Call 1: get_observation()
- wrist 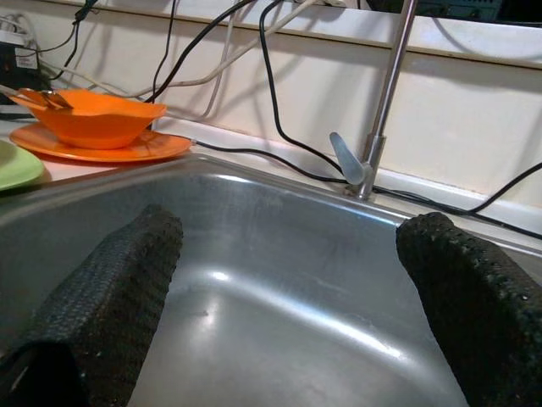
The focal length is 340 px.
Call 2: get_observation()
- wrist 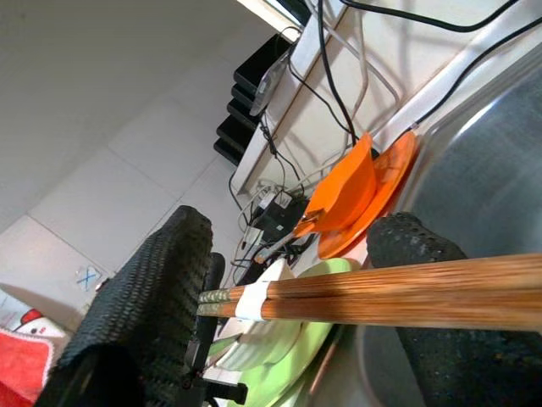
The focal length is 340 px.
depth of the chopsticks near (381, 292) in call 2 7.9 centimetres
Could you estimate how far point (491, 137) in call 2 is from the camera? 38.0 centimetres
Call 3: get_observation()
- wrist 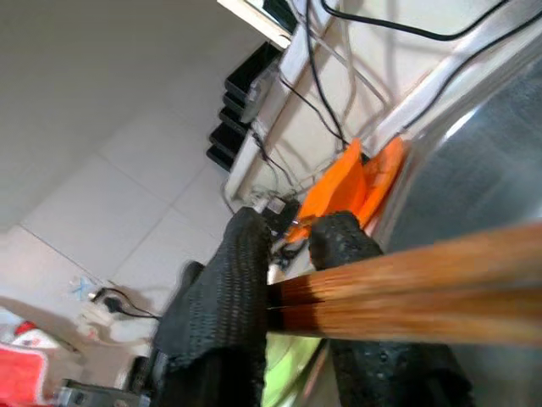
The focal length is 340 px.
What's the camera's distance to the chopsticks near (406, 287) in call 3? 7.5 centimetres
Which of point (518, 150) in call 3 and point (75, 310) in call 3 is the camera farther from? point (75, 310) in call 3
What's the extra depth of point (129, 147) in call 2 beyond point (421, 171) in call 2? 60.7 centimetres
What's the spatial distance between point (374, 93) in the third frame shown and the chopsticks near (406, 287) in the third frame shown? 53.4 centimetres
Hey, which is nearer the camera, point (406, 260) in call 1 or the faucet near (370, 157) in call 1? point (406, 260) in call 1
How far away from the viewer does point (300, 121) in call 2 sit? 71.8 centimetres
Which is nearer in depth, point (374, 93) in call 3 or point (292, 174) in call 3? point (374, 93) in call 3
